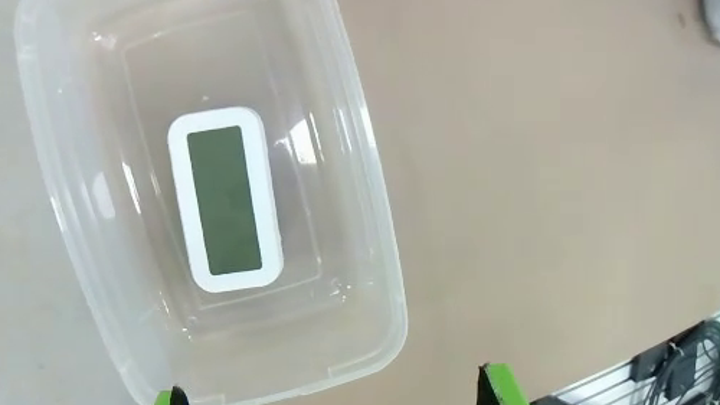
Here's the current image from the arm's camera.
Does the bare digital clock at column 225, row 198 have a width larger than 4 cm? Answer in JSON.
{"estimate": true}
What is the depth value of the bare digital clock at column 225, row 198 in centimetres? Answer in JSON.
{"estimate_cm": 37.8}
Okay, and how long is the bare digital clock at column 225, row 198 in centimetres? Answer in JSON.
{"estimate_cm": 13.6}
